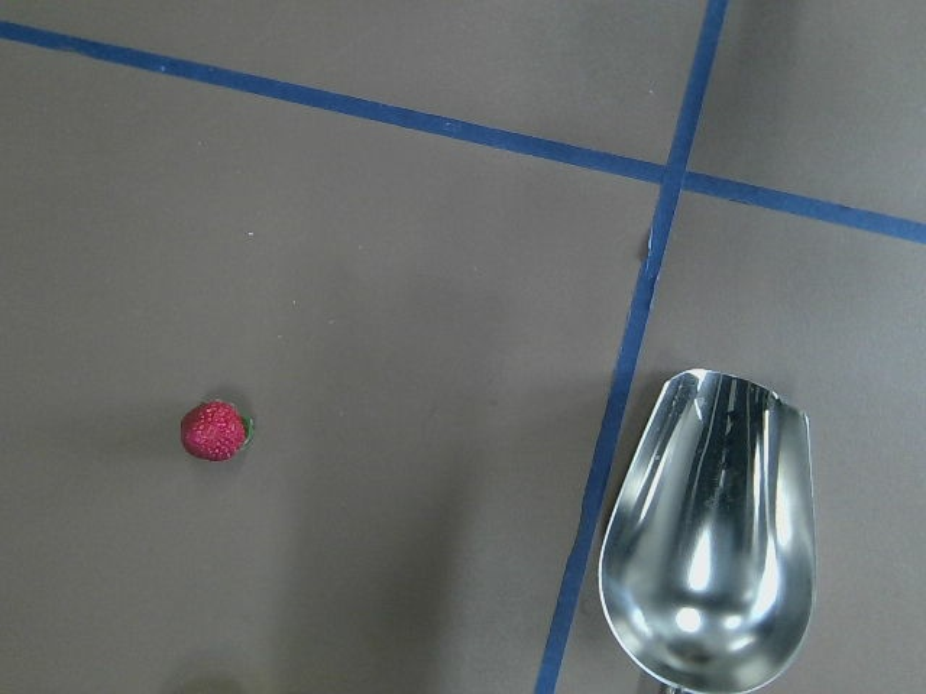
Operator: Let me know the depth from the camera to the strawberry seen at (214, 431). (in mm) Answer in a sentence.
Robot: The distance between the lens and the strawberry seen at (214, 431) is 341 mm.
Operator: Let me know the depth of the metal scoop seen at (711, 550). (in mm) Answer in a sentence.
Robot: The distance between the lens and the metal scoop seen at (711, 550) is 327 mm.
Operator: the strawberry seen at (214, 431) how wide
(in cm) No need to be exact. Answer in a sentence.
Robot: The strawberry seen at (214, 431) measures 4 cm across.
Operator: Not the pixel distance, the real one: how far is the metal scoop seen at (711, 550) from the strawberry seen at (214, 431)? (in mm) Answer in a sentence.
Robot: The distance from the metal scoop seen at (711, 550) to the strawberry seen at (214, 431) is 255 mm.
